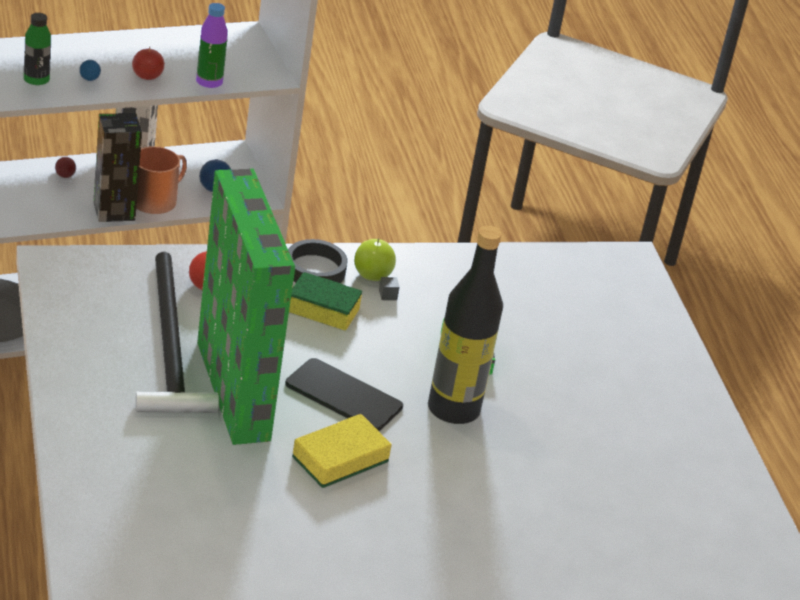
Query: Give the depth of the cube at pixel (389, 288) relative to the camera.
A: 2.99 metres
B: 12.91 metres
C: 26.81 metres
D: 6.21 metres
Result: A
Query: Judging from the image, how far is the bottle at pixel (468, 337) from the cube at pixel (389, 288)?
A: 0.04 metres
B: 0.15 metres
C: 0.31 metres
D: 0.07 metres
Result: C
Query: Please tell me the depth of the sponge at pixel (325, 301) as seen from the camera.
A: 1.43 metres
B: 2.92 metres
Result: B
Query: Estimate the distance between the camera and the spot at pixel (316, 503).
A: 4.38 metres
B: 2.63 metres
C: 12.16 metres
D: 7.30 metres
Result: B
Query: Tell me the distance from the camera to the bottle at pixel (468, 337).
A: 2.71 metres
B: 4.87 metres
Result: A
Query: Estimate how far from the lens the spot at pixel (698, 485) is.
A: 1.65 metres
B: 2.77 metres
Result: B
